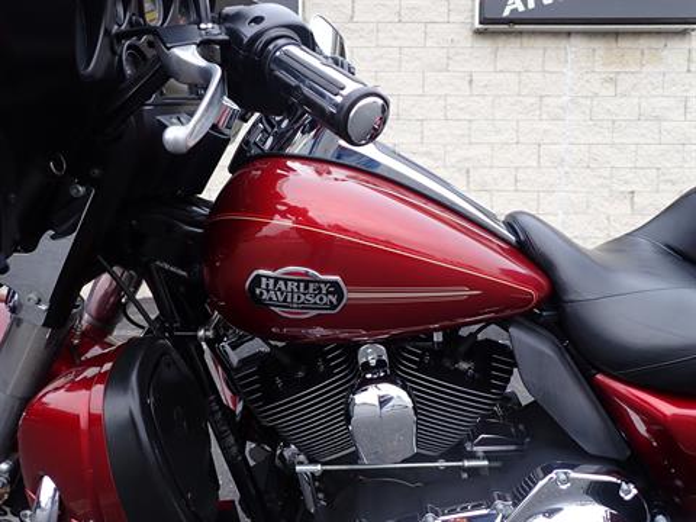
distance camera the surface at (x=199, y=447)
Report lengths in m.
1.736 metres
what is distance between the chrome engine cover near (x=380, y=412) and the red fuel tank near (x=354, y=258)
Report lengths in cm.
24.0 centimetres
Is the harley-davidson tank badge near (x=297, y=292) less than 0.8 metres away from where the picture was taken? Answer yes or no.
no
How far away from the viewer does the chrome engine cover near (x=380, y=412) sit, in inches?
65.2 inches
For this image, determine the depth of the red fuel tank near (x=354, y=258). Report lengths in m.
1.591 metres
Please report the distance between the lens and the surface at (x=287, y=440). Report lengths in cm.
176.4 centimetres
